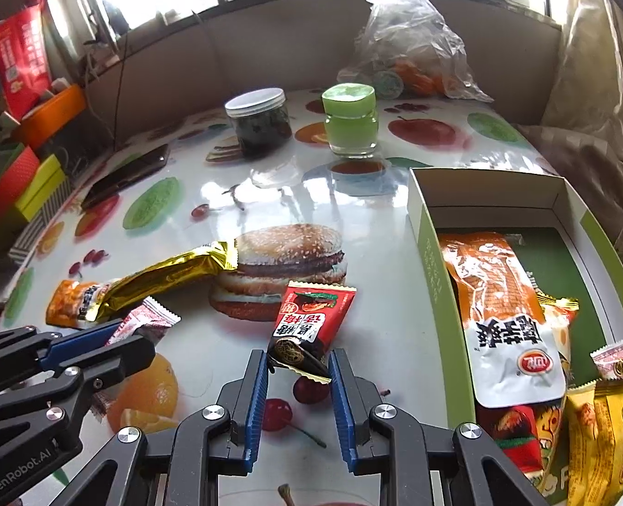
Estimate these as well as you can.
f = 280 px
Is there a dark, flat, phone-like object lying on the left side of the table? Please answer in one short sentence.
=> Yes, a dark, flat, phone-like object lies on the left side of the table.
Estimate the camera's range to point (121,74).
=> 43.8 centimeters
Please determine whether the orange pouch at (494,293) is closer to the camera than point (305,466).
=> no
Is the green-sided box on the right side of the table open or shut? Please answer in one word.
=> Open
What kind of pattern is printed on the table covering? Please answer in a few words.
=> Printed fruit and burger images
